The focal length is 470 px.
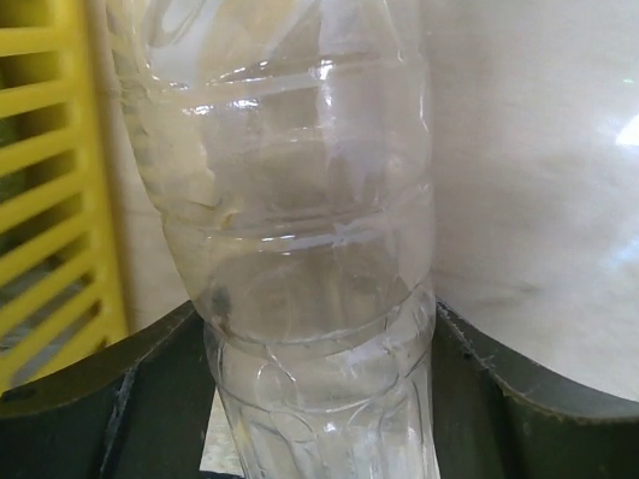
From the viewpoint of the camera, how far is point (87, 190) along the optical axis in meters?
0.155

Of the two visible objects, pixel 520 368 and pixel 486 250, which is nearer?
pixel 520 368

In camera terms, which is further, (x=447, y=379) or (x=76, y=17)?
(x=76, y=17)

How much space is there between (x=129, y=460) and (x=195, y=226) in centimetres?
5.5

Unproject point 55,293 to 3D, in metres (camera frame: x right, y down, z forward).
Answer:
(-0.083, 0.017, 0.152)

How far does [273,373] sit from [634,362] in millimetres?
107

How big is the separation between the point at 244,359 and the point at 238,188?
0.144 ft

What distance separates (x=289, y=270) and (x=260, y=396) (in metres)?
0.034

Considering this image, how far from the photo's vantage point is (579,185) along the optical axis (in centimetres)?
11.9

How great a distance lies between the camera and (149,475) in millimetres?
92

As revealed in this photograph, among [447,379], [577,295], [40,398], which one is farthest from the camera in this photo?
[577,295]

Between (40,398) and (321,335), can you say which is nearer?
(40,398)

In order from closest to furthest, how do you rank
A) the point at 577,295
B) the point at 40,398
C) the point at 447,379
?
the point at 40,398, the point at 447,379, the point at 577,295

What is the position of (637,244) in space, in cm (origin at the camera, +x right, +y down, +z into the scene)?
(8.5, 0.2, 12.0)

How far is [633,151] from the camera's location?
0.110m

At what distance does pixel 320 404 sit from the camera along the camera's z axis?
4.81 inches

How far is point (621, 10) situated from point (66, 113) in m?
0.148

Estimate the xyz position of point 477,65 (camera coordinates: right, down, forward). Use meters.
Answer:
(0.040, -0.044, 0.115)

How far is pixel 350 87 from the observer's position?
0.371 feet

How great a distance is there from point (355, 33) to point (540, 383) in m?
0.087

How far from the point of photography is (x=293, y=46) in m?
0.110

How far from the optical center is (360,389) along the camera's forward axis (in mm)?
122

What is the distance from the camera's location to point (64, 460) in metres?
0.065
